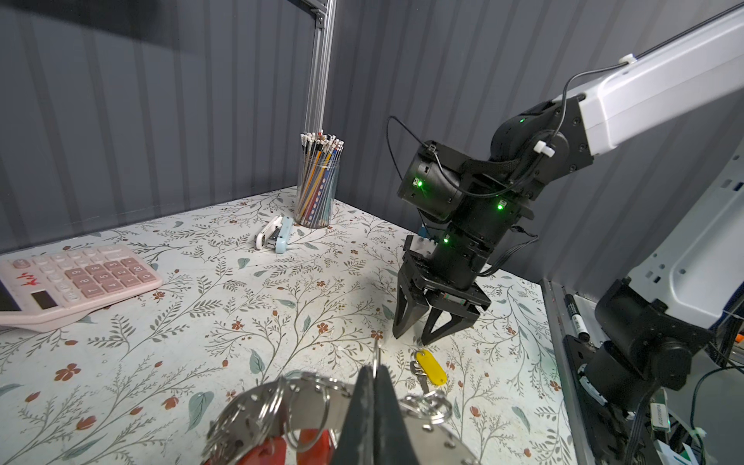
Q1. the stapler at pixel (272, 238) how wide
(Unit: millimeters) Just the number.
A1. 55

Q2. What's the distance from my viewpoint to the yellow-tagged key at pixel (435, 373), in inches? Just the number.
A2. 12.9

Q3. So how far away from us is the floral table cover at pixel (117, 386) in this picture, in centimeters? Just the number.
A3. 24.2

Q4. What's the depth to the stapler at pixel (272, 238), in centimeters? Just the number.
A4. 49.0

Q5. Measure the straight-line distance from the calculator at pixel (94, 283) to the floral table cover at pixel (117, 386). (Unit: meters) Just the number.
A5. 0.137

